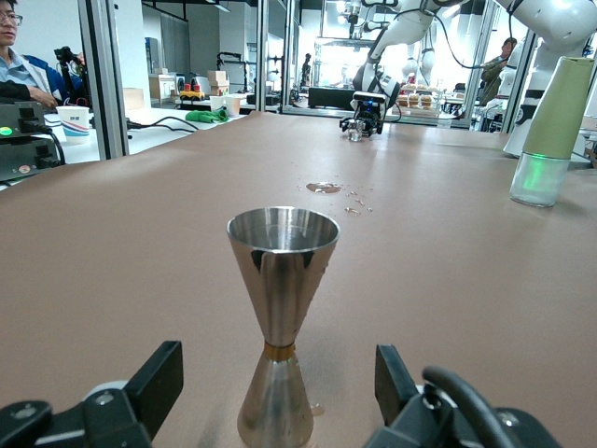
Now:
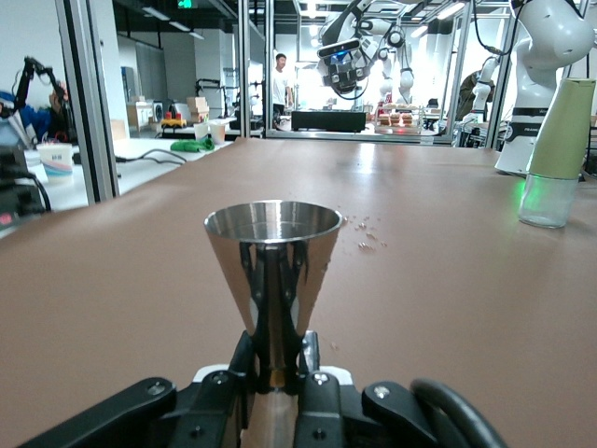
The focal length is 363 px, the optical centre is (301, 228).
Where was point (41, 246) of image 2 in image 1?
[54, 193]
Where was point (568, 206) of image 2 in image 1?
[558, 186]
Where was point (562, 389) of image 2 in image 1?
[494, 330]
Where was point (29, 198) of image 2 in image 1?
[46, 151]
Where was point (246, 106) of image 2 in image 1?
[262, 81]
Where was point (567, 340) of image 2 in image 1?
[516, 295]
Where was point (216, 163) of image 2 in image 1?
[227, 133]
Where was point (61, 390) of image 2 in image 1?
[58, 298]
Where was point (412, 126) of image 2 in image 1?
[431, 109]
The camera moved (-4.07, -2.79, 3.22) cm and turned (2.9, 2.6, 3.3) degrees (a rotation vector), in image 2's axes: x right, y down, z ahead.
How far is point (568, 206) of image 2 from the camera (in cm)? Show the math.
Same point in image 1: (558, 186)
Lens distortion: small
Without the rotation = (558, 186) rotated by (-2.9, -2.6, -3.3) degrees = (531, 192)
Parallax in x = 531 - 568 = -37 px
Pixels from centre = 531 - 301 = 230 px
Depth = (focal length * move right - pixels from centre * move ahead) / parallax = (363 * (-4.07) - 230 * 3.22) / (-37) = (-1477.41 - 740.6) / (-37) = -2218.01 / (-37) = 59.9 cm
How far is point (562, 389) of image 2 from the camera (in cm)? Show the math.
Same point in image 1: (494, 330)
Lens distortion: small
Without the rotation = (494, 330) rotated by (-2.9, -2.6, -3.3) degrees = (482, 337)
Parallax in x = 482 - 562 = -80 px
Pixels from centre = 482 - 301 = 181 px
Depth = (focal length * move right - pixels from centre * move ahead) / parallax = (363 * (-4.07) - 181 * 3.22) / (-80) = (-1477.41 - 582.82) / (-80) = -2060.23 / (-80) = 25.8 cm
